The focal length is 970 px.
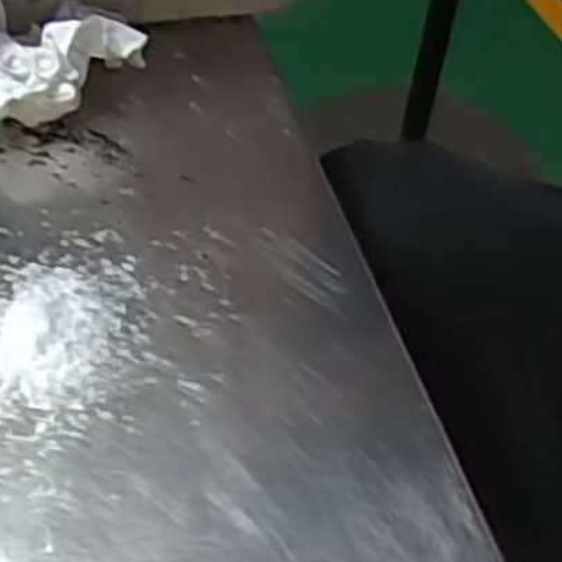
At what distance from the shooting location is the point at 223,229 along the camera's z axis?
0.371 metres

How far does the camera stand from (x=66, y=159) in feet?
1.271

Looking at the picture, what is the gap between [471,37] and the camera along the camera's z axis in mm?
1235

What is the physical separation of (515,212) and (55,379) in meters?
0.223

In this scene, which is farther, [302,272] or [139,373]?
[302,272]

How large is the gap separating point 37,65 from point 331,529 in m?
0.218

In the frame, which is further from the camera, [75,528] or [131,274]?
[131,274]

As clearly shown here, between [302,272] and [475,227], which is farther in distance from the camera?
[475,227]

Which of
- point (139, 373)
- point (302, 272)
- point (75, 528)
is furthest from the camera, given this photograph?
point (302, 272)

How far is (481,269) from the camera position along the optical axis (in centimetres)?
43.2

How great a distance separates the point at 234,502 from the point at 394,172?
0.663ft

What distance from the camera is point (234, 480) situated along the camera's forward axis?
30.4cm

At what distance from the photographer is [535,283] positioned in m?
0.430

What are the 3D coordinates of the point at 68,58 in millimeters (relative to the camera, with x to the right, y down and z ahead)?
(-85, -89, 381)

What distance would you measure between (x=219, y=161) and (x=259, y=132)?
0.092 feet

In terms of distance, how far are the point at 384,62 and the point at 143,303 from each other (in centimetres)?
142.0

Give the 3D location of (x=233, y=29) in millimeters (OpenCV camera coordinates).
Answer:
(-22, -117, 449)

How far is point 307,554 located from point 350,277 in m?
0.111

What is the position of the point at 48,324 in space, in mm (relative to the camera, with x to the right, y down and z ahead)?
(-79, 15, 326)

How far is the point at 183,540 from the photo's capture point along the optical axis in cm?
28.9

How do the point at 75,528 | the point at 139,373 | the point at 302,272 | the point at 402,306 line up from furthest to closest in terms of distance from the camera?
the point at 402,306 → the point at 302,272 → the point at 139,373 → the point at 75,528

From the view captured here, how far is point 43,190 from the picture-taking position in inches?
15.09

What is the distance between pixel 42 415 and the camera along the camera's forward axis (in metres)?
0.311
